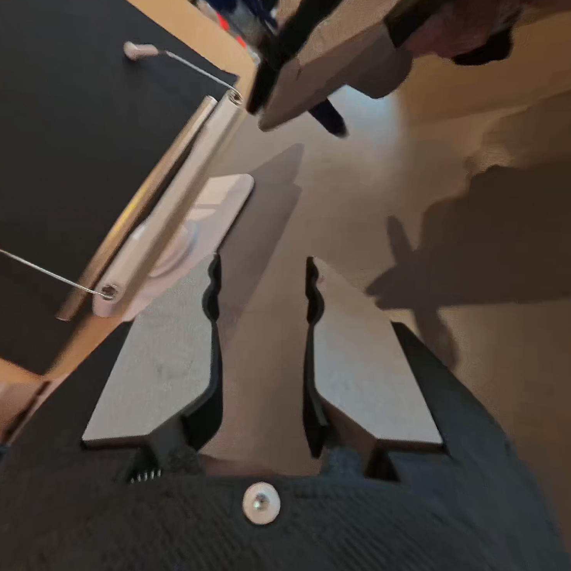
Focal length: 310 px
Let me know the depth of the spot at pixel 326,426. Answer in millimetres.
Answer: Around 71 millimetres.
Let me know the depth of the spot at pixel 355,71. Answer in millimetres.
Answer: Around 129 millimetres.
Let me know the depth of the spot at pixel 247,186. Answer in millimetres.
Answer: Around 354 millimetres.
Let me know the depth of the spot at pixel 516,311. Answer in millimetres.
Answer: Around 163 millimetres.
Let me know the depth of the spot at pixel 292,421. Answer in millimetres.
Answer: Around 190 millimetres.
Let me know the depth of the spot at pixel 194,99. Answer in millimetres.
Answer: Around 265 millimetres.
